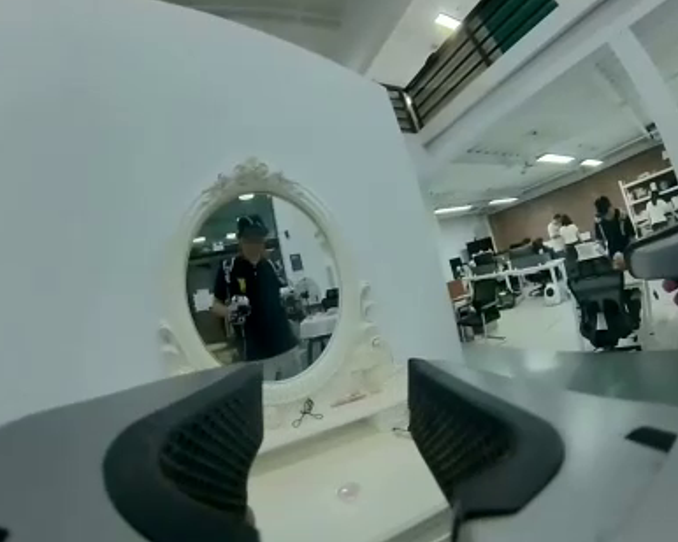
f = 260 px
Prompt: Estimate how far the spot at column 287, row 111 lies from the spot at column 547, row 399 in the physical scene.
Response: 1073 millimeters.

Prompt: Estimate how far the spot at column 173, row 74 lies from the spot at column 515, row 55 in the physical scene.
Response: 3282 millimeters.

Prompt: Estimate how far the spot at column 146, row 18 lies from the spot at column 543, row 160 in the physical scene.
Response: 5780 millimeters.

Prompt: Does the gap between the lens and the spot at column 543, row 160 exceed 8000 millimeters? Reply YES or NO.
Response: NO.

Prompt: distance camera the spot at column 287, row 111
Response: 883 millimeters.

